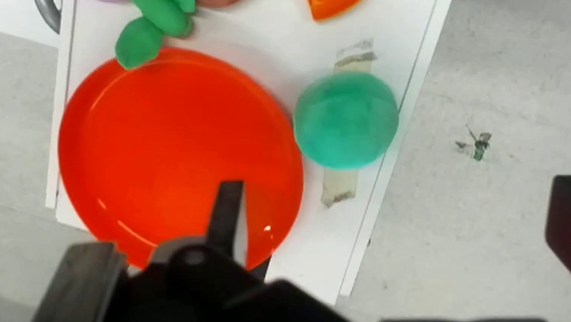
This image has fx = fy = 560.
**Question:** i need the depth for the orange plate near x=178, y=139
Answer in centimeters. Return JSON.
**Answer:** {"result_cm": 41.7}

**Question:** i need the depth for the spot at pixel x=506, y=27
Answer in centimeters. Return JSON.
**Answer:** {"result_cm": 112.6}

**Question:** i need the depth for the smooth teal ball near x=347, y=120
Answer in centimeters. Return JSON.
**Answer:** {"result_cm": 33.3}

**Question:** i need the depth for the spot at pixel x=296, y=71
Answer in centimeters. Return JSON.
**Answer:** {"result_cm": 38.6}

